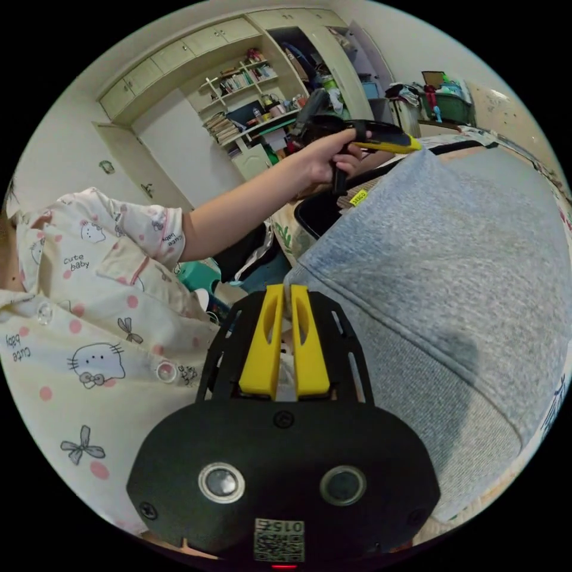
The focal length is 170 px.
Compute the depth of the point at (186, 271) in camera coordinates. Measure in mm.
Approx. 1117 millimetres.

